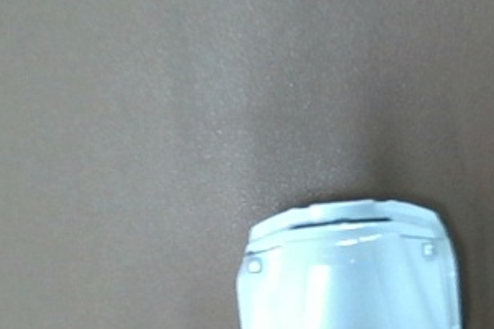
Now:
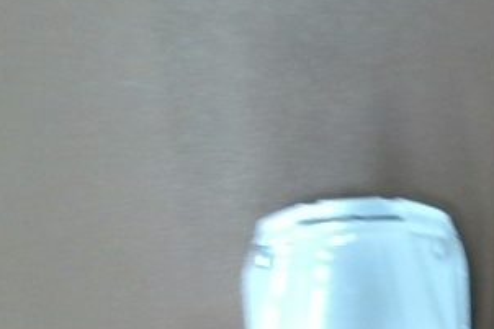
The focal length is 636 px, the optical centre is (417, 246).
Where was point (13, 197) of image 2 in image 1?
out of view
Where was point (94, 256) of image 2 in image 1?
out of view
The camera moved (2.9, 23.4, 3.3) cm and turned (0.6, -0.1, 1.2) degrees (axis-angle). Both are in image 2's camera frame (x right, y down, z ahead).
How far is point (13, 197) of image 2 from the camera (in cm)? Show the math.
In image 1: out of view, so can't triangulate
Estimated depth: about 15.8 cm
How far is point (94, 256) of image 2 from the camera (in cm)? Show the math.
In image 1: out of view, so can't triangulate
Estimated depth: about 16.1 cm
